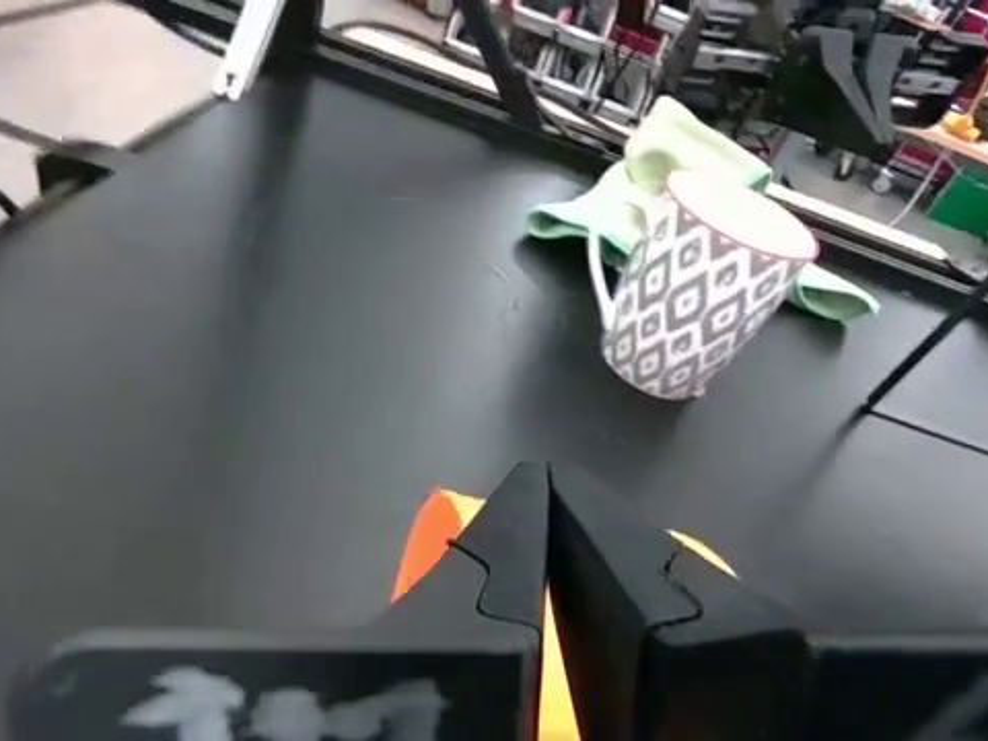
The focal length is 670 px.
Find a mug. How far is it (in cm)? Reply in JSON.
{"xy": [727, 248], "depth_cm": 31.1}
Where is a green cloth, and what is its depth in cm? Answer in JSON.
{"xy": [672, 145], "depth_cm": 48.9}
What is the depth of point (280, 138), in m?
0.47
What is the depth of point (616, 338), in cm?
37.6
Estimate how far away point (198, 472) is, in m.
0.25
